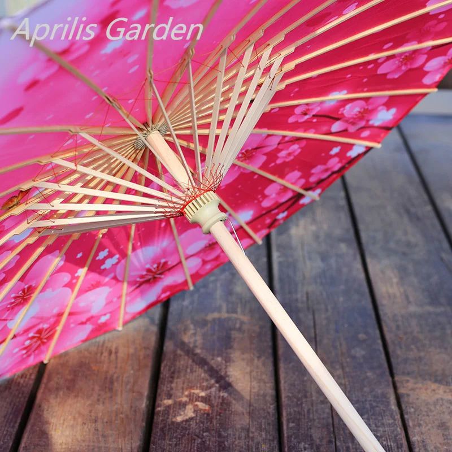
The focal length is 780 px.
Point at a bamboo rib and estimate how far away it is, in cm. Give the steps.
Location: (308, 101)
Edge pixels: (174, 124), (437, 88)
Apparent size = √((437 - 174)² + (124 - 88)²) = 265 px
Physical size ≈ 31.0 cm
Distance from the camera = focal length × physical size / apparent size = 780 × 31.0 / 265 = 91.2 cm
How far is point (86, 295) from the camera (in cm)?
95.3
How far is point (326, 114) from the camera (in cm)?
93.9
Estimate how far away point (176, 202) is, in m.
0.805
